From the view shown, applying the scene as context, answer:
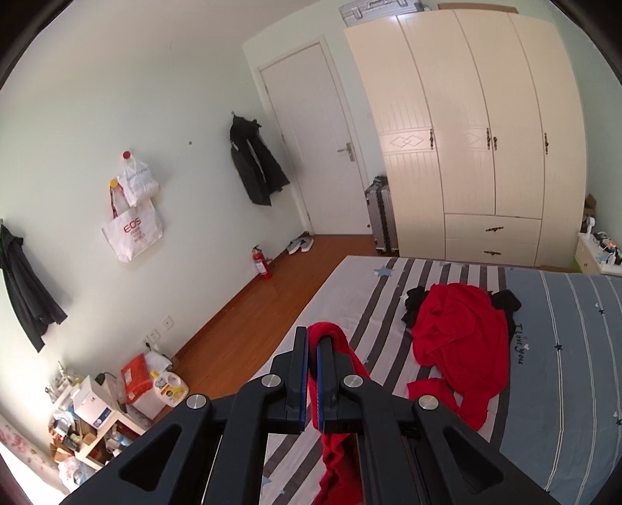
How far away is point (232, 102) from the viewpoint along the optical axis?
1.996m

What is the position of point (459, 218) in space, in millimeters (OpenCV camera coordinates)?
(1029, -252, 1451)

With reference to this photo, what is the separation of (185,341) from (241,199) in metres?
1.389

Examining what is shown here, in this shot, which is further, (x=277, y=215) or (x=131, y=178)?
(x=277, y=215)

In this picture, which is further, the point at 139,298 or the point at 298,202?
the point at 298,202

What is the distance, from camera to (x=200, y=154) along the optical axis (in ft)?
5.903

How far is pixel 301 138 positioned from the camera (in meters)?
2.364

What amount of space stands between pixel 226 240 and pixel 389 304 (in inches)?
62.79

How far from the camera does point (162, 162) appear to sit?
4.990 ft

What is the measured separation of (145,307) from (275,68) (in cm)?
257.5

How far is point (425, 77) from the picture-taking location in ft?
3.501

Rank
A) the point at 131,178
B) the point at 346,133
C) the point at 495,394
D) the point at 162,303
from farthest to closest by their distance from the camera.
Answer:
1. the point at 346,133
2. the point at 162,303
3. the point at 131,178
4. the point at 495,394

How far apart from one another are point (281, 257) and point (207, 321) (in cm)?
111.0

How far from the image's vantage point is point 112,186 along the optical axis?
1190 mm

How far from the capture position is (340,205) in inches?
101.43

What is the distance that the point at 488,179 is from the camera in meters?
1.195

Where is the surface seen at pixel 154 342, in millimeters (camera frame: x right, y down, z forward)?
(-1235, 688, 1510)
